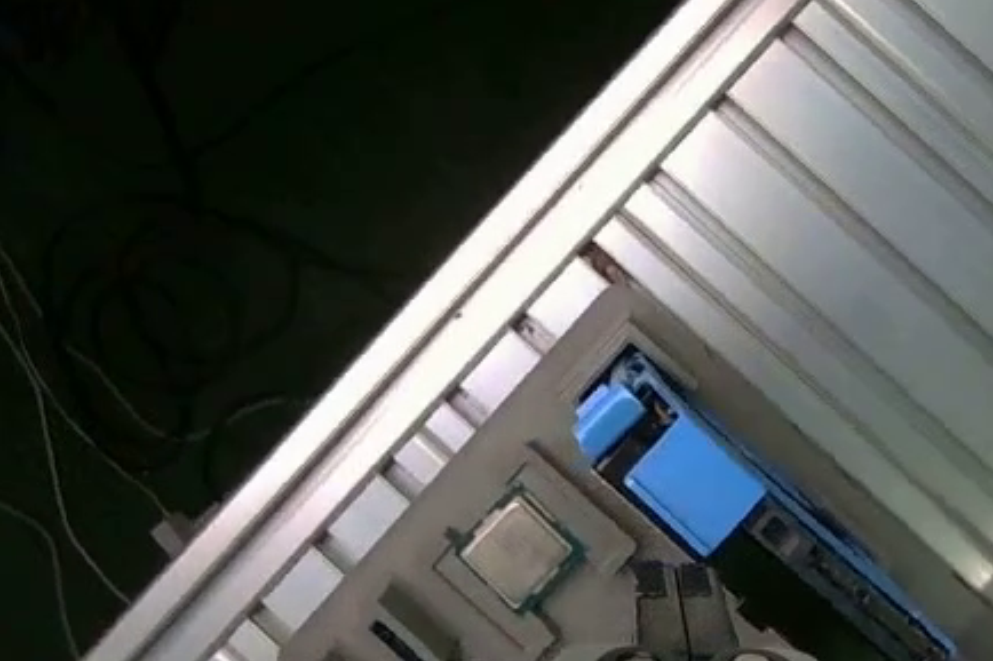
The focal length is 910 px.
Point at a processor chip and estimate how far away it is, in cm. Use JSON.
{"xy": [515, 552], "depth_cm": 34.2}
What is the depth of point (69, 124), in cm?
121.7
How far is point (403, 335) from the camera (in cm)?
36.5
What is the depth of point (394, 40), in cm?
121.4
